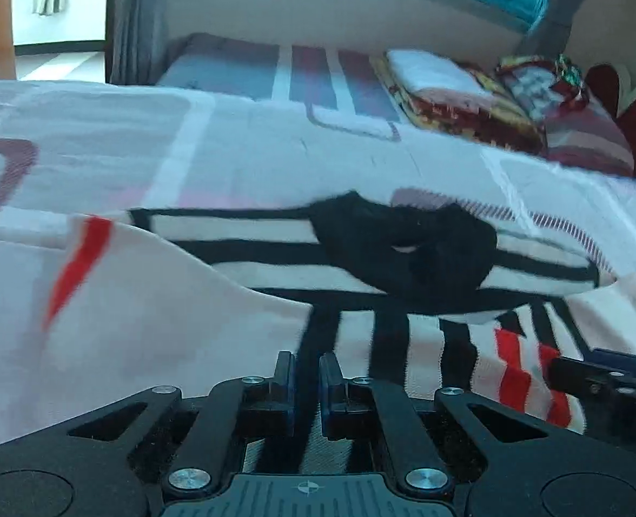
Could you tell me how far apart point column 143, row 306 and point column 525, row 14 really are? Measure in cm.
230.6
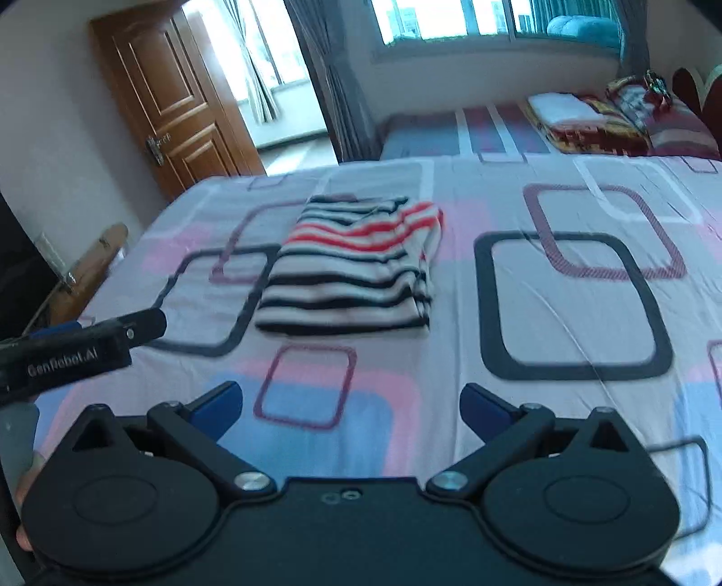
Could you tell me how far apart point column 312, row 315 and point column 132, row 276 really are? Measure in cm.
52.2
